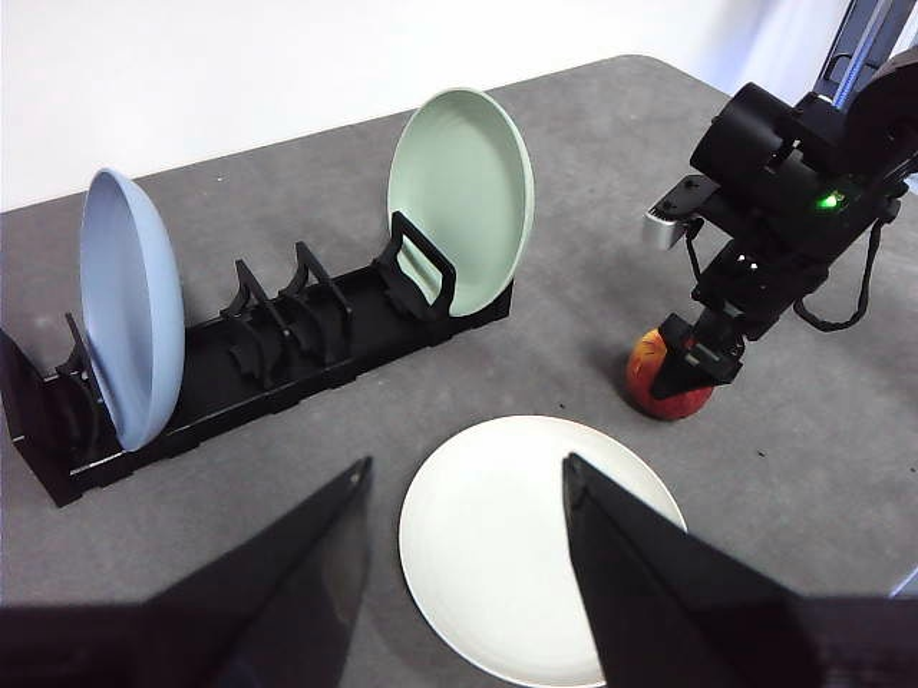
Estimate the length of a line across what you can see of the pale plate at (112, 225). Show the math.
Actual size: about 18.1 cm
Opposite edges: (115, 171), (149, 439)
Size in the image = sqrt((149 - 115)^2 + (439 - 171)^2) = 270 px
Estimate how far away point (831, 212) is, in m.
0.391
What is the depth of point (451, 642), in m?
0.406
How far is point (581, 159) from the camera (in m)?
0.855
